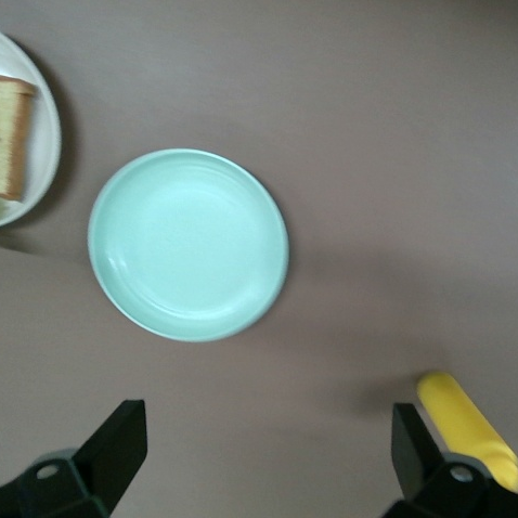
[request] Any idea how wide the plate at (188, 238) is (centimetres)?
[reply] 20.1 cm
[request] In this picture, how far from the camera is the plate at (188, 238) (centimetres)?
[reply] 44.4 cm
